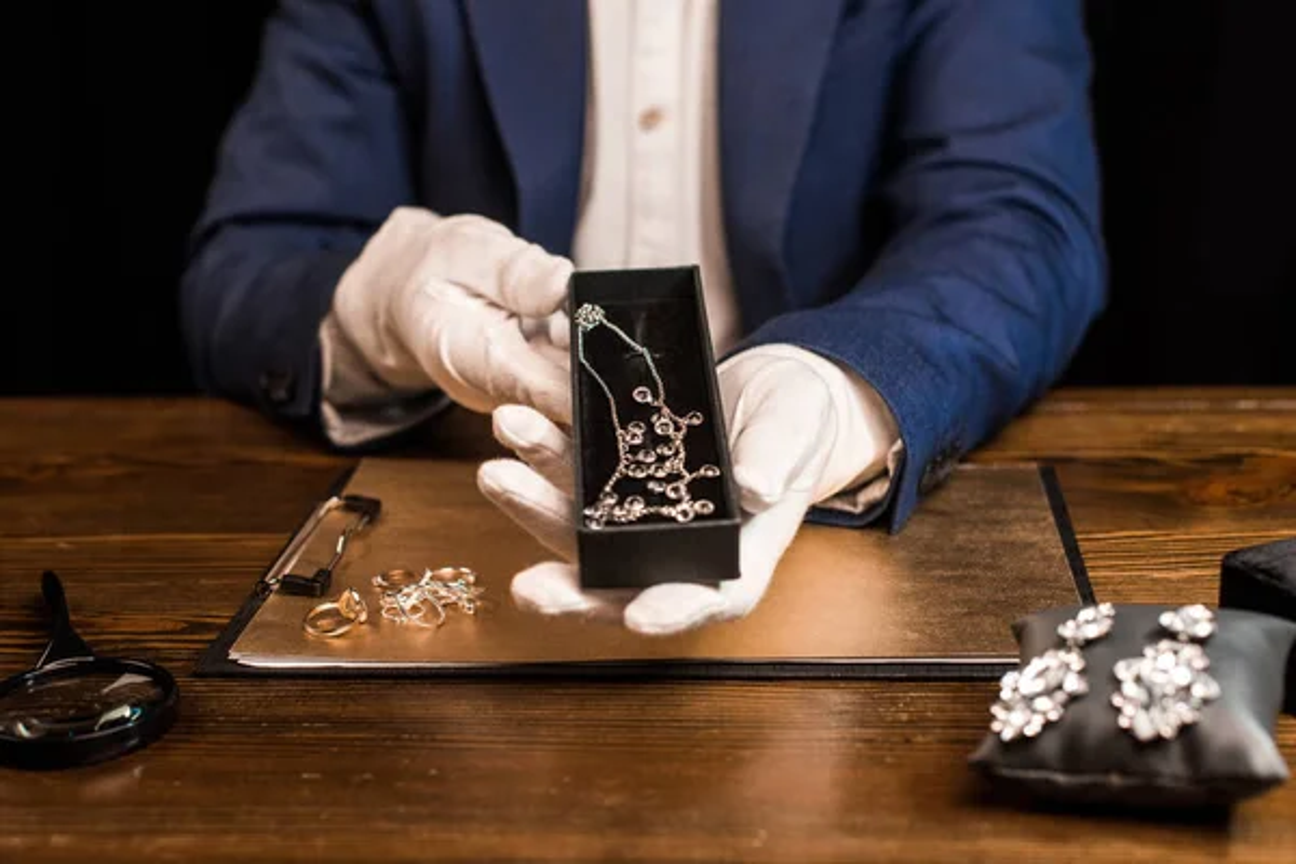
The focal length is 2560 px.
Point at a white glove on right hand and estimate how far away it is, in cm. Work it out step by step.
Location: (459, 312)
Endpoints: (353, 264), (567, 361)
Span in the image = √((567 - 353)² + (361 - 264)²) = 235 px
Actual span ≈ 9.8 cm
Distance from the camera = focal length · actual span / span in the image = 2560 · 9.8 / 235 = 106.8 cm
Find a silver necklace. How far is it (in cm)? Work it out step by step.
Location: (644, 446)
Endpoints: (601, 307), (666, 517)
Span in the image = √((666 - 601)² + (517 - 307)²) = 220 px
Actual span ≈ 7.8 cm
Distance from the camera = focal length · actual span / span in the image = 2560 · 7.8 / 220 = 90.8 cm
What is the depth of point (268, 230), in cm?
129.7
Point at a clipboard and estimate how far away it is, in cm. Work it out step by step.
Location: (791, 627)
Endpoints: (208, 646), (1083, 582)
Span in the image = √((1083 - 208)² + (646 - 582)²) = 877 px
Actual span ≈ 32.5 cm
Distance from the camera = focal length · actual span / span in the image = 2560 · 32.5 / 877 = 94.9 cm
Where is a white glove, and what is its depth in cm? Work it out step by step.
Location: (772, 476)
Endpoints: (513, 584), (888, 415)
Span in the image = √((888 - 513)² + (584 - 415)²) = 411 px
Actual span ≈ 14.7 cm
Distance from the camera = focal length · actual span / span in the image = 2560 · 14.7 / 411 = 91.6 cm
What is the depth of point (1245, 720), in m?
0.795
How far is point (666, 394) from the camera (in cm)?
96.8
